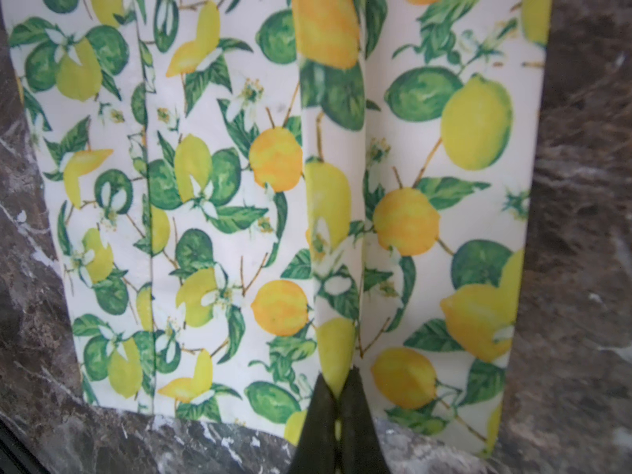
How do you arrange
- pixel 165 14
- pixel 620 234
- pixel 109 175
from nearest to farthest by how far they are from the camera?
pixel 620 234 → pixel 165 14 → pixel 109 175

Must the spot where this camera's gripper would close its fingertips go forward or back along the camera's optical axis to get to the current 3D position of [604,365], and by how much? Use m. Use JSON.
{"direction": "back", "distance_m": 0.017}

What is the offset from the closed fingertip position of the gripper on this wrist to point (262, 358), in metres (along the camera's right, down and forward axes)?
(-0.032, 0.003, 0.033)

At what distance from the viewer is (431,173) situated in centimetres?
8.9

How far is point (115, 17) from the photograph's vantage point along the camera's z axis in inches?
5.20

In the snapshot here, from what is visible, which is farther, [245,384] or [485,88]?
[245,384]

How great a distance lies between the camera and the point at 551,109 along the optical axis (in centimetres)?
7.6

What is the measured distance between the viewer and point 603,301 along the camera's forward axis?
75 mm

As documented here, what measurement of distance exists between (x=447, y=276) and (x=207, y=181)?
0.108 metres

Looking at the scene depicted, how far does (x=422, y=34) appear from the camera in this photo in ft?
0.277

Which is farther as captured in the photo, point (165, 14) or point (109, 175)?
point (109, 175)

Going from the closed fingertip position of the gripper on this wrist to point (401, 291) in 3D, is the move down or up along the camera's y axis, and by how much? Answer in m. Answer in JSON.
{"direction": "up", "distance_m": 0.031}

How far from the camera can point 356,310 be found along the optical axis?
0.093m

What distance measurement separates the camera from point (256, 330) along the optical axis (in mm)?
127

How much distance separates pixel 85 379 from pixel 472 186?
0.250 meters

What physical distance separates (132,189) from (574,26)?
0.188m

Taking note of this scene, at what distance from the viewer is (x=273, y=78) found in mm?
107

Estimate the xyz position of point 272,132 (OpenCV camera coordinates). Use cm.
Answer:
(-1.7, -4.0, 11.1)

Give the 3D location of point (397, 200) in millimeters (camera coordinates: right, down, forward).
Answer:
(30, -12, 94)

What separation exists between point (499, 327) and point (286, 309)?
3.25 inches

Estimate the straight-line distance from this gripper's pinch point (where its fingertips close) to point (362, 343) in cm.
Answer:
1.9

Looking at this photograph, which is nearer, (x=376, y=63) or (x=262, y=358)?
(x=376, y=63)

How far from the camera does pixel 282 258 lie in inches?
4.63

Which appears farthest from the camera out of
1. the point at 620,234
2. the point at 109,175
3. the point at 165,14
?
the point at 109,175

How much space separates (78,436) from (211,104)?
0.242 m

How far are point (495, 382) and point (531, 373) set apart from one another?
12mm

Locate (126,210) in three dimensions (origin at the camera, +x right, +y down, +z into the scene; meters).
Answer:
(-0.098, -0.013, 0.148)
